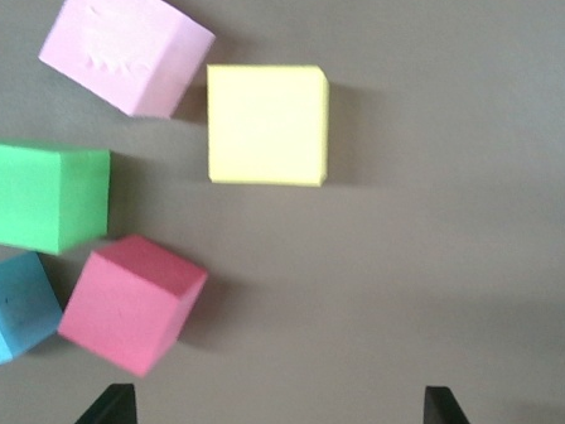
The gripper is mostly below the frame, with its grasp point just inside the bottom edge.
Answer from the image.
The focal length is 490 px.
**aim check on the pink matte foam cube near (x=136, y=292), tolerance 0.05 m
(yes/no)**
no

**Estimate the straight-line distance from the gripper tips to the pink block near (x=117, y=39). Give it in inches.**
8.4 in

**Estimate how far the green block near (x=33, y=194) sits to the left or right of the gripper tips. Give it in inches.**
6.0 in to the left

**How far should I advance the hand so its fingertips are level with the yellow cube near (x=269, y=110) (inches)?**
4.2 in

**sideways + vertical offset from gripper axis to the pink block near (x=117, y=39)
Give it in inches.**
3.7 in to the left; 6.1 in up

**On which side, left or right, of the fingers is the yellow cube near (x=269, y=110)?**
left

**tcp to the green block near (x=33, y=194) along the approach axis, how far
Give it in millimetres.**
125 mm

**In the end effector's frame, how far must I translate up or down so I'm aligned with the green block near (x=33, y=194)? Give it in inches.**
2.8 in up

